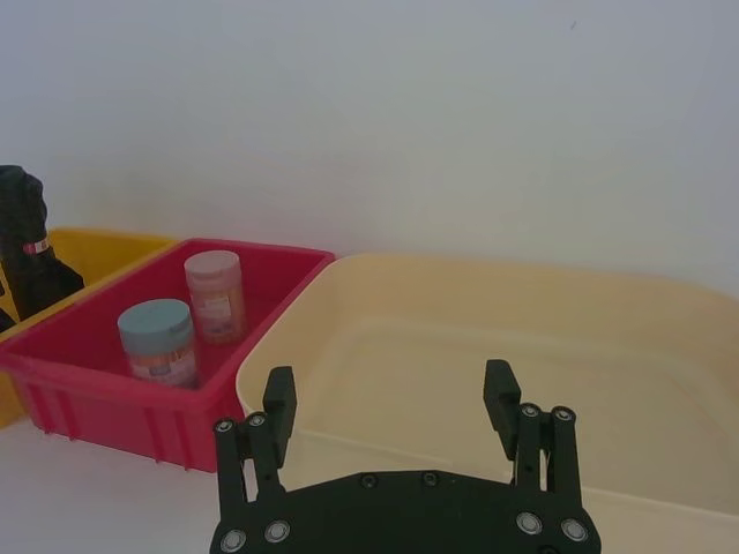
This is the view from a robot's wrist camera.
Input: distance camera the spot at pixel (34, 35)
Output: 46.9 cm
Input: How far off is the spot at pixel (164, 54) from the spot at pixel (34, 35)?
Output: 15.4 cm
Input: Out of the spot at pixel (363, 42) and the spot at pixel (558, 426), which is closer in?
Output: the spot at pixel (558, 426)
